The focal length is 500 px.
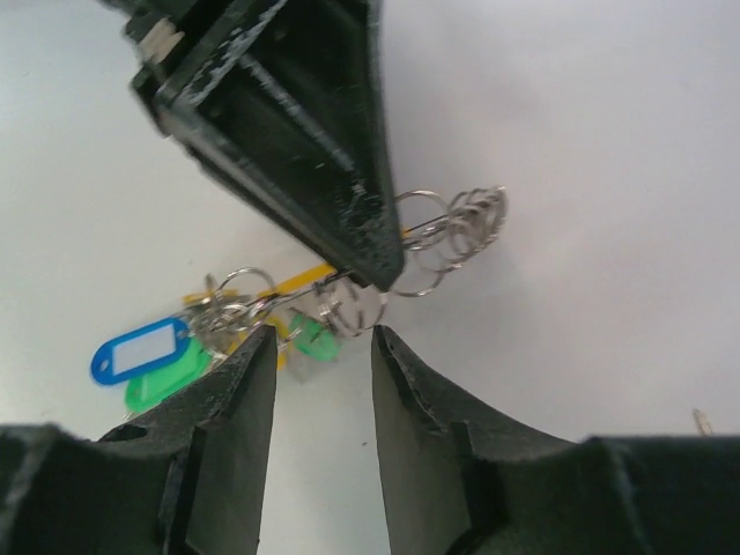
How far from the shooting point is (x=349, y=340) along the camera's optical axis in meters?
0.254

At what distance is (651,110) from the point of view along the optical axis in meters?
0.383

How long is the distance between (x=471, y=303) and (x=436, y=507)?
22.5cm

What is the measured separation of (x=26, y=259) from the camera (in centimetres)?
21.7

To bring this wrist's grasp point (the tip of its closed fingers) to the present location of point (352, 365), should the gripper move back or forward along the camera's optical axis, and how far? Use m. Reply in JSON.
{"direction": "forward", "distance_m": 0.101}

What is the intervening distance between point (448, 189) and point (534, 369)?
4.52 inches

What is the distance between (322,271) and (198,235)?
66 mm

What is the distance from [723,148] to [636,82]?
8.1 cm

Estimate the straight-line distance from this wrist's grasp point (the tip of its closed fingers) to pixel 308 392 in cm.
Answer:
9.9

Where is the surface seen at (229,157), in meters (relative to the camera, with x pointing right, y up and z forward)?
(-0.039, 0.033, 0.133)

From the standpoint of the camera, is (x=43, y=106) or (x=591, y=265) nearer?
(x=43, y=106)

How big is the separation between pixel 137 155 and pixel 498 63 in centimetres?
24.9

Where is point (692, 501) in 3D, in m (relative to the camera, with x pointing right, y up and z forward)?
(0.020, -0.014, 0.033)

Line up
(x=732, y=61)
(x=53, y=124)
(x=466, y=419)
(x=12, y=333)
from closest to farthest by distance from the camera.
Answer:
1. (x=466, y=419)
2. (x=12, y=333)
3. (x=53, y=124)
4. (x=732, y=61)

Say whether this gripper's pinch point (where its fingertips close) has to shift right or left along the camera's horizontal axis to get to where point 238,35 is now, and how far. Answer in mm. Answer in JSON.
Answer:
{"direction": "left", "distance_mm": 20}

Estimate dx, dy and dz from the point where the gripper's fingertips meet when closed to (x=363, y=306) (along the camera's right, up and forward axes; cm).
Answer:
(1.0, 0.2, 11.4)

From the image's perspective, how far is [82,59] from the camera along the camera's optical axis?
0.845 ft

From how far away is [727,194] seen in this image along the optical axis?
14.85 inches

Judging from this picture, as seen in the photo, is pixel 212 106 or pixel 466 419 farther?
pixel 212 106

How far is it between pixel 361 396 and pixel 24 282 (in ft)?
0.546

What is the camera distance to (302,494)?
0.732 ft

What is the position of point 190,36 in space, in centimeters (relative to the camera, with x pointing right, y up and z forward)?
(-4.7, 6.4, 12.7)

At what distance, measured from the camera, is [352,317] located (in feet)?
0.846

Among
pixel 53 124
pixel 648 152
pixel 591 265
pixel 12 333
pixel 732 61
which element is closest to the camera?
pixel 12 333

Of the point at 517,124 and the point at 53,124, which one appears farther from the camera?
the point at 517,124

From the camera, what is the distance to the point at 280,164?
0.143m

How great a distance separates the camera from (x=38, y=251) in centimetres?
22.0
